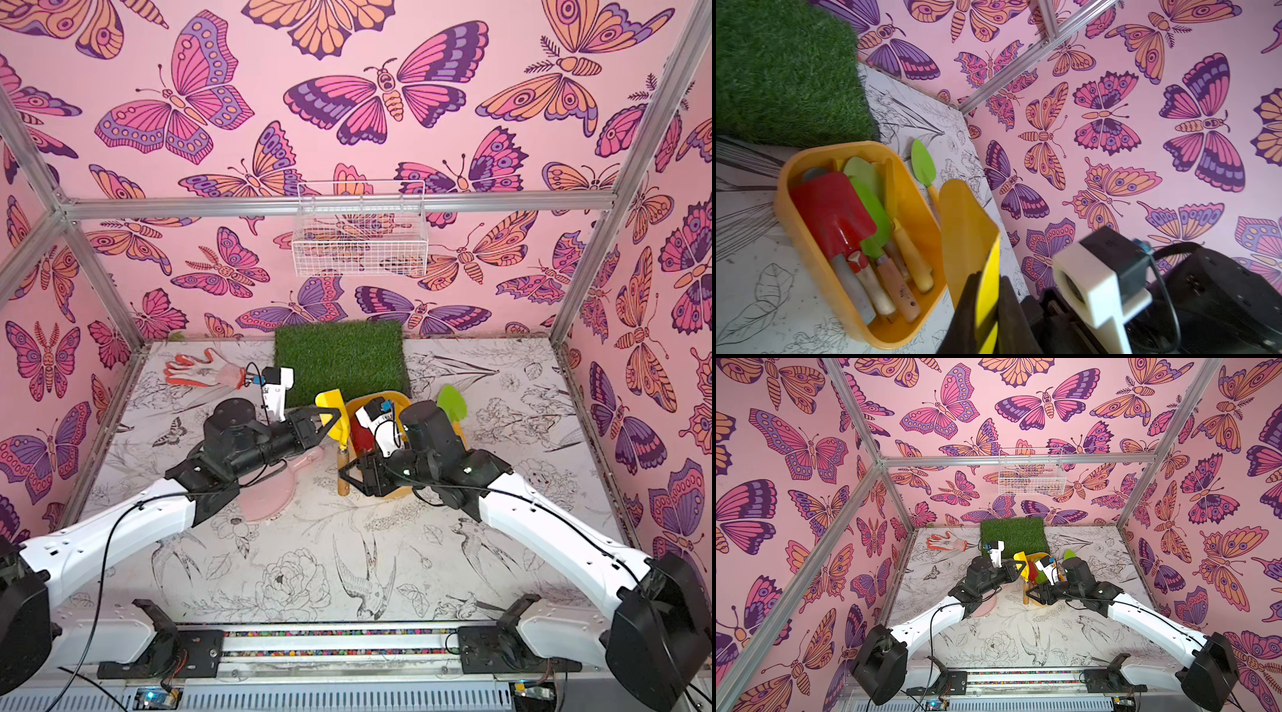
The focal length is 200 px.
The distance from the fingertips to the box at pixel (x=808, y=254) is 9 inches.
